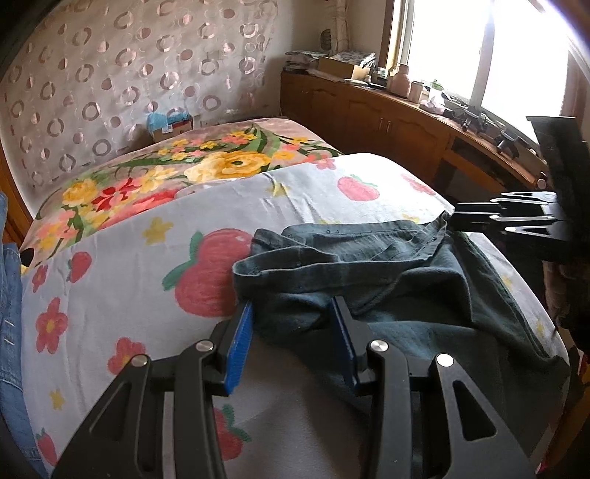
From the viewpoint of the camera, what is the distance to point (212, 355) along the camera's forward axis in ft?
0.236

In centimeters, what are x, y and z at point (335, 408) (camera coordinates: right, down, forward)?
(2.3, 9.0, 9.9)

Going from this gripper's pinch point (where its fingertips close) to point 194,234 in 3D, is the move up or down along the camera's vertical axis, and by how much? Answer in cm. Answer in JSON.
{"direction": "up", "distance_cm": 4.3}

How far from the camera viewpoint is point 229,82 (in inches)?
54.34

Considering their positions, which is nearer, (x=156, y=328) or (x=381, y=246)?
(x=156, y=328)

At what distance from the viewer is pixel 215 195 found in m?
0.213

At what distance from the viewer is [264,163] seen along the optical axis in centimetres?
80.5

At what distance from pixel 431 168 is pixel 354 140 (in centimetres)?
56.2

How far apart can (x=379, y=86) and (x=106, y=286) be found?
1.718 m

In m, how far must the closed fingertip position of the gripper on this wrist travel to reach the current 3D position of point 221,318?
0.046

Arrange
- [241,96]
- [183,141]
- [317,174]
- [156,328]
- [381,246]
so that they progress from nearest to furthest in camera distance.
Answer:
[156,328]
[381,246]
[317,174]
[183,141]
[241,96]

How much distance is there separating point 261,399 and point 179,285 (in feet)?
0.309

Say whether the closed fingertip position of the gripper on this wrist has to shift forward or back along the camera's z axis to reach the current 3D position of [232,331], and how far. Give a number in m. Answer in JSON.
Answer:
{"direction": "back", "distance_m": 0.043}

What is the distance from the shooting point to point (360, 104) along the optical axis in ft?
3.875

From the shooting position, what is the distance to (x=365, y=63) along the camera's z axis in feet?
3.843

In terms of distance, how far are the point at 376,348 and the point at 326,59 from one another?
5.938 feet

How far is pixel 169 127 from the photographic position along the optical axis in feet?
4.104

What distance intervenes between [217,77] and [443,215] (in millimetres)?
1821

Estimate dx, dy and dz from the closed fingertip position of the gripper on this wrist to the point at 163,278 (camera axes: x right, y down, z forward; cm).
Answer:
(-9.5, -1.0, 1.5)

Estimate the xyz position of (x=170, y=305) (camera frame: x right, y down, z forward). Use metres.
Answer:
(-0.082, 0.041, 0.133)

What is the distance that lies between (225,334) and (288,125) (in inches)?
49.19

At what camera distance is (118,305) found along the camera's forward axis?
4.93 inches

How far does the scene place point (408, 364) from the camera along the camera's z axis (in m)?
0.069

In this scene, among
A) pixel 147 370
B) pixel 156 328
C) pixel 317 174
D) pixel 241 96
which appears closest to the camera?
pixel 147 370

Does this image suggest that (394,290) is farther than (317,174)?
No

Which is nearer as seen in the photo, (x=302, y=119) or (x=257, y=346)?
(x=257, y=346)

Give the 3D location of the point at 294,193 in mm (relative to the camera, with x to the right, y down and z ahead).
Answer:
(1, -51, 222)
